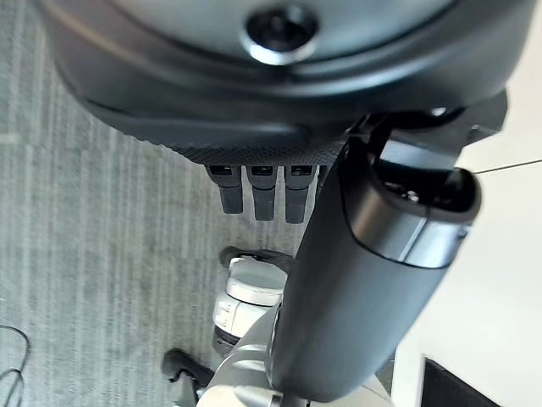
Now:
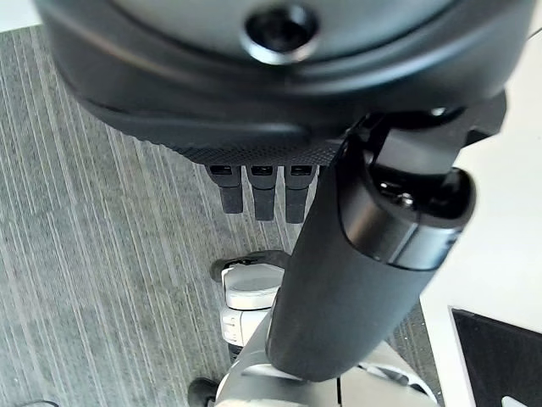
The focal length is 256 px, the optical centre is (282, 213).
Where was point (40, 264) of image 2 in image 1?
[60, 197]
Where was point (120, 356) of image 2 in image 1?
[110, 306]
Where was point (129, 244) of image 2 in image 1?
[153, 206]
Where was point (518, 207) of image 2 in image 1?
[520, 294]
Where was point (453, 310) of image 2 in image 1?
[426, 359]
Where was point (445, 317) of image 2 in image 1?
[415, 363]
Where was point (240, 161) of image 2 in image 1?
on the gripper
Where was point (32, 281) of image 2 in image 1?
[47, 210]
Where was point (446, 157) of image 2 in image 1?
on the gripper
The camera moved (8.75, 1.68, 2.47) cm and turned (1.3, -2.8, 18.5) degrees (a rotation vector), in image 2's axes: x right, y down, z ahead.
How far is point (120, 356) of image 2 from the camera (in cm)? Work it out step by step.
Match in image 1: (110, 306)
Lens distortion: small
With the camera's turn undone = (110, 306) rotated by (-1.3, 2.8, -18.5) degrees = (164, 357)
Parallax in x = 164 - 120 = 44 px
Pixels from centre = 164 - 282 = -118 px
Depth = (focal length · move right - pixels from centre · move ahead) / parallax = (256 · 8.75 - (-118) · 2.47) / 44 = (2240 - (-291.46)) / 44 = 2531.46 / 44 = 57.5 cm
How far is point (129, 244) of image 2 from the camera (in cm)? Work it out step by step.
Match in image 1: (153, 206)
Lens distortion: small
With the camera's turn undone = (153, 206) rotated by (-1.3, 2.8, -18.5) degrees = (173, 250)
Parallax in x = 173 - 129 = 44 px
Pixels from centre = 173 - 282 = -109 px
Depth = (focal length · move right - pixels from centre · move ahead) / parallax = (256 · 8.75 - (-109) · 2.47) / 44 = (2240 - (-269.23)) / 44 = 2509.23 / 44 = 57.0 cm
